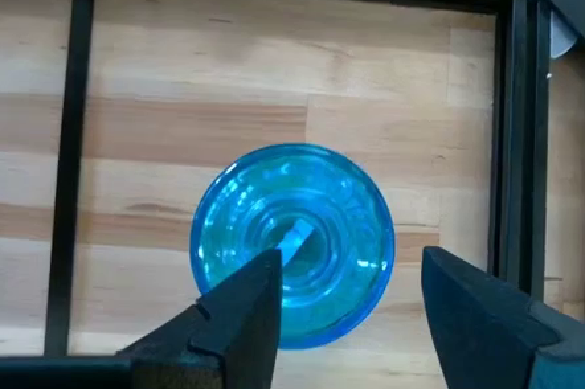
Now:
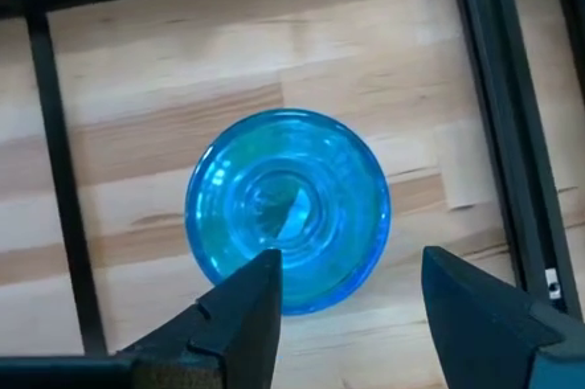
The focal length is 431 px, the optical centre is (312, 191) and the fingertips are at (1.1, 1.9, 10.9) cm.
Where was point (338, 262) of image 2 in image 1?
[334, 305]
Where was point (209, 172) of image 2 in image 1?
[227, 187]
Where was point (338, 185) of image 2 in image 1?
[347, 229]
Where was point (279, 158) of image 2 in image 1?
[297, 191]
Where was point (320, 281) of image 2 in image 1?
[314, 320]
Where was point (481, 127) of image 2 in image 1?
[487, 200]
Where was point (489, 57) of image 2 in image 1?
[512, 135]
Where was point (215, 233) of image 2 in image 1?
[220, 246]
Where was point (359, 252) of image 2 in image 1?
[356, 297]
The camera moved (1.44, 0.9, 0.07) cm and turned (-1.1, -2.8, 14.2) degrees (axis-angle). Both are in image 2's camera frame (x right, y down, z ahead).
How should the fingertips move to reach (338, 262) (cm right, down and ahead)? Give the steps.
Same point in image 1: (334, 305)
Lens distortion: small
Without the rotation = (334, 305) rotated by (1.1, 2.8, -14.2) degrees = (381, 285)
Parallax in x = 381 − 338 = 43 px
Pixels from centre = 381 − 312 = 69 px
Depth = (focal length × move right − pixels from centre × move ahead) ÷ parallax = (431 × 1.44 − 69 × 0.07) ÷ 43 = (620.64 − 4.83) ÷ 43 = 615.81 ÷ 43 = 14.3 cm
Right of the camera = (x − centre x) × depth ÷ focal length = (338 − 312) × 14.3 ÷ 431 = 0.9 cm
Down from the camera = (y − centre y) × depth ÷ focal length = (262 − 191) × 14.3 ÷ 431 = 2.4 cm
Offset = (right, down, depth) − fingertips = (0.9, 2.4, 14.3) − (1.1, 1.9, 10.9) = (-0.2, 0.5, 3.4) cm
Between the fingers? no
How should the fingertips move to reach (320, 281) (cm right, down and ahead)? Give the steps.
Same point in image 1: (314, 320)
Lens distortion: small
Without the rotation = (314, 320) rotated by (1.1, 2.8, -14.2) degrees = (365, 305)
Parallax in x = 365 − 320 = 45 px
Pixels from centre = 365 − 312 = 53 px
Depth = (focal length × move right − pixels from centre × move ahead) ÷ parallax = (431 × 1.44 − 53 × 0.07) ÷ 45 = (620.64 − 3.71) ÷ 45 = 616.93 ÷ 45 = 13.7 cm
Right of the camera = (x − centre x) × depth ÷ focal length = (320 − 312) × 13.7 ÷ 431 = 0.3 cm
Down from the camera = (y − centre y) × depth ÷ focal length = (281 − 191) × 13.7 ÷ 431 = 2.9 cm
Offset = (right, down, depth) − fingertips = (0.3, 2.9, 13.7) − (1.1, 1.9, 10.9) = (-0.8, 1.0, 2.8) cm
Between the fingers? no
